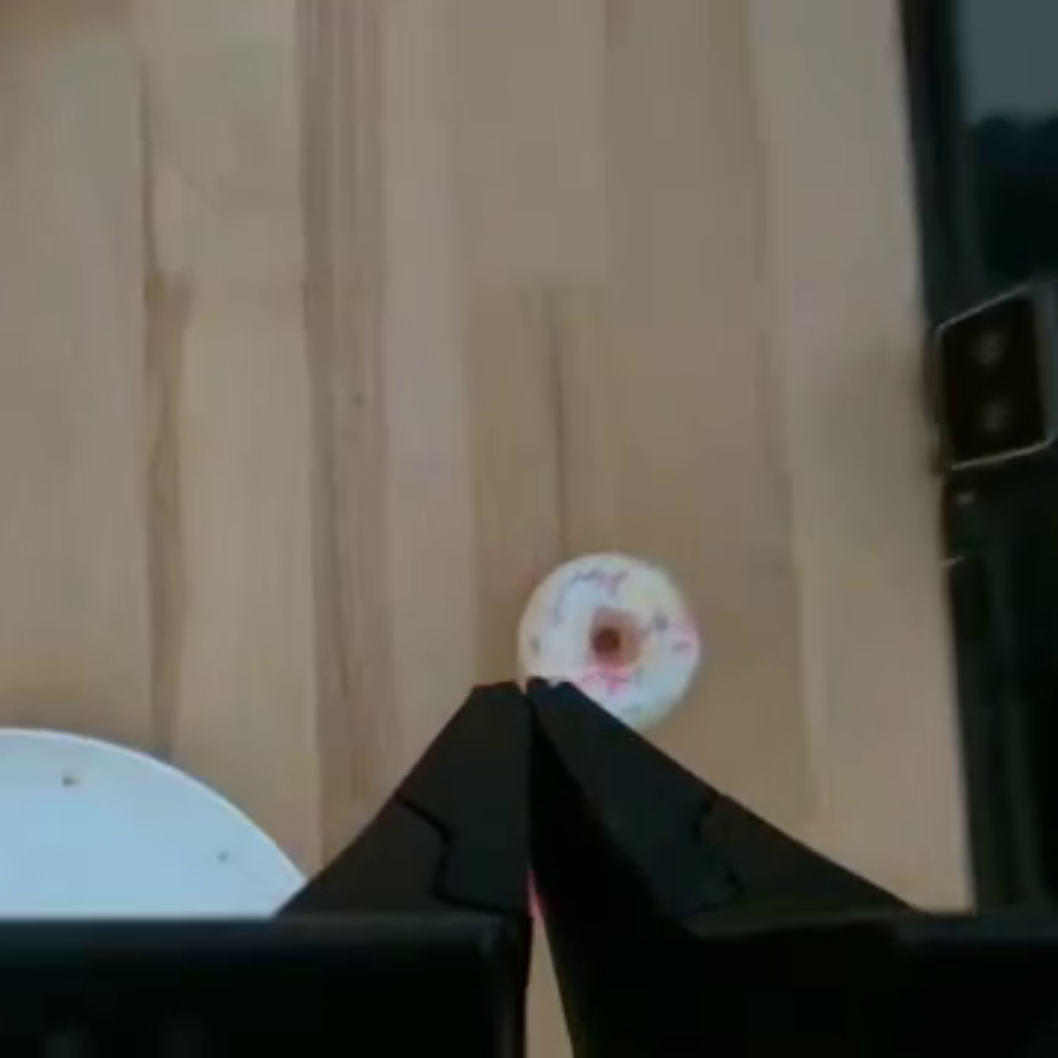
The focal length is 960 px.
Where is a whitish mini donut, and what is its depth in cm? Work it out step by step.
Pixel: (609, 633)
Opposite edges: (533, 593), (695, 672)
Size in the image = sqrt((695 - 533)^2 + (672 - 593)^2) = 180 px
True size ≈ 4.9 cm
Depth = focal length * true size / size in the image = 960 * 4.9 / 180 = 26.1 cm
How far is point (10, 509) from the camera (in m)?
0.28
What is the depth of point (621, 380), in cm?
29.8
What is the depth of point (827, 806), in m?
0.29
